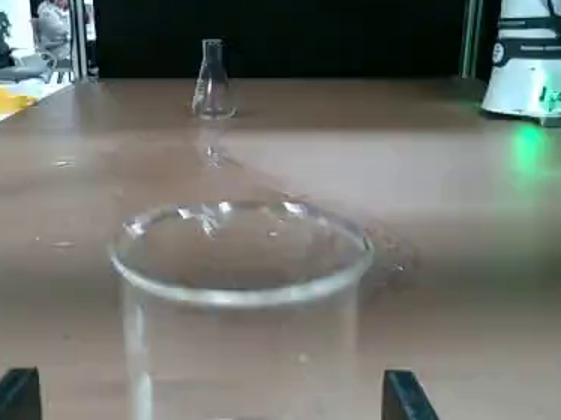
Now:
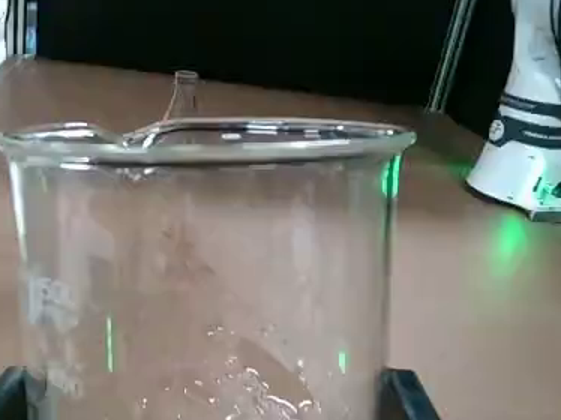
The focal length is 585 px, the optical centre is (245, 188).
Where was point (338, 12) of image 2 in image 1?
[358, 0]
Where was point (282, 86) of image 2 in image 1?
[317, 75]
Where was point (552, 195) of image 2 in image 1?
[560, 102]
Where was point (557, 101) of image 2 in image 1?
[545, 13]
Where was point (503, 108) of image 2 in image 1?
[501, 32]
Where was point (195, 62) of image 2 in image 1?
[236, 64]
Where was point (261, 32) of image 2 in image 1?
[291, 28]
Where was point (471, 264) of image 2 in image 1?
[470, 147]
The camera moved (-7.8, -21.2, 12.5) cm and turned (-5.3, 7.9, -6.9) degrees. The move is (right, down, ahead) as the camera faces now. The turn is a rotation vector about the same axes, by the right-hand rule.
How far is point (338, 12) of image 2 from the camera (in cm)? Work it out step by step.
In image 1: (358, 0)
Lens distortion: small
Without the rotation = (358, 0) rotated by (5.3, -7.9, 6.9) degrees = (304, -47)
Shift in y = -47 − 12 = -59 px
Pixels from centre = -47 − 188 = -235 px
Depth = (focal length × move down − pixels from centre × move ahead) / shift = (585 × (-21.2) − (-235) × 12.5) / (-59) = (-12402 − (-2937.5)) / (-59) = -9464.5 / (-59) = 160.4 cm
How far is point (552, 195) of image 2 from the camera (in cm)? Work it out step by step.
In image 1: (560, 102)
Lens distortion: small
Without the rotation = (560, 102) rotated by (5.3, -7.9, 6.9) degrees = (477, 85)
Shift in y = 85 − 195 = -110 px
Pixels from centre = 85 − 188 = -103 px
Depth = (focal length × move down − pixels from centre × move ahead) / shift = (585 × (-21.2) − (-103) × 12.5) / (-110) = (-12402 − (-1287.5)) / (-110) = -11114.5 / (-110) = 101.0 cm
